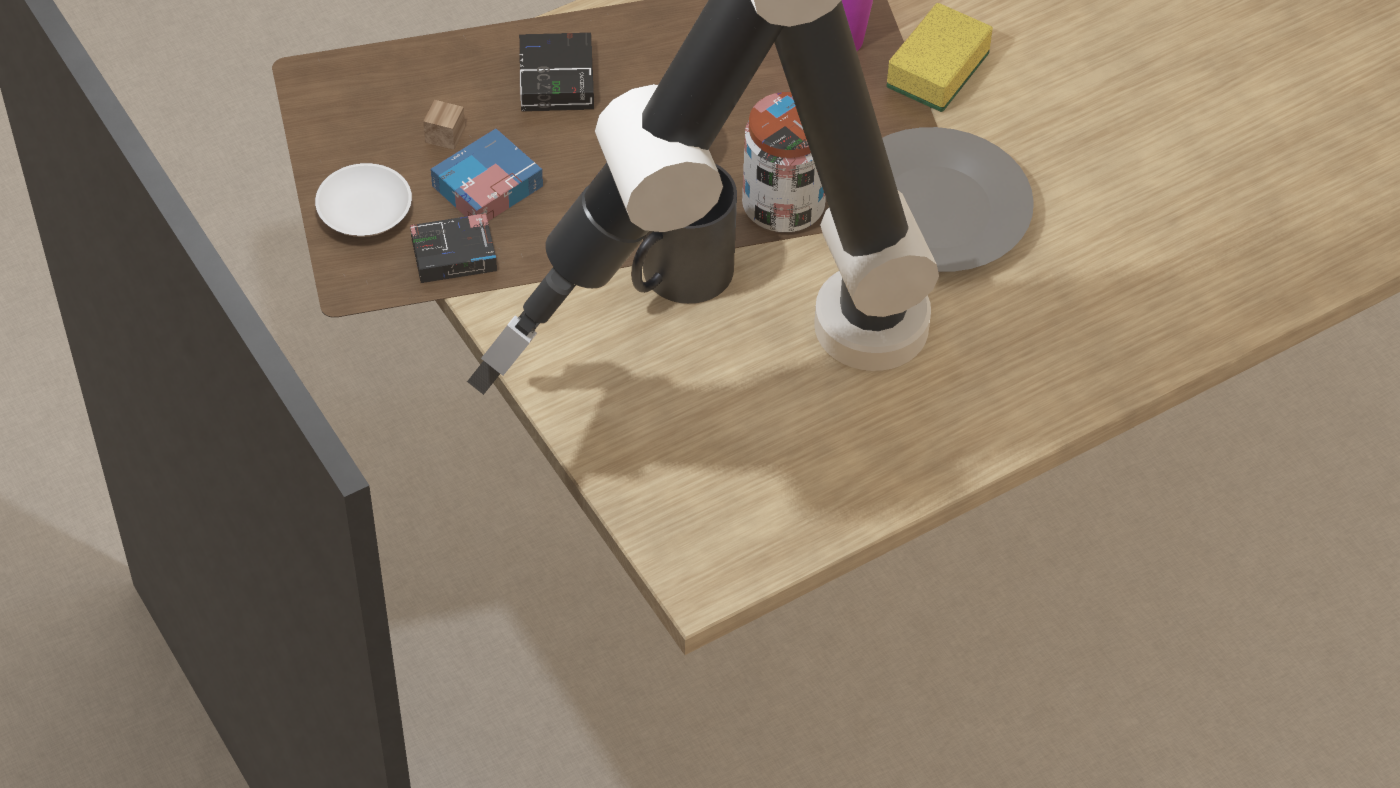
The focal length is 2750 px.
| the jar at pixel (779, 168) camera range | 2.6 m |
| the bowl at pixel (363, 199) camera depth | 2.7 m |
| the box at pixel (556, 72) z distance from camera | 2.8 m |
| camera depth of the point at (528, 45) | 2.8 m |
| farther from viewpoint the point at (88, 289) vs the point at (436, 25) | The point at (436, 25) |
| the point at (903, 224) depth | 2.5 m |
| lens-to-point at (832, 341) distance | 2.6 m |
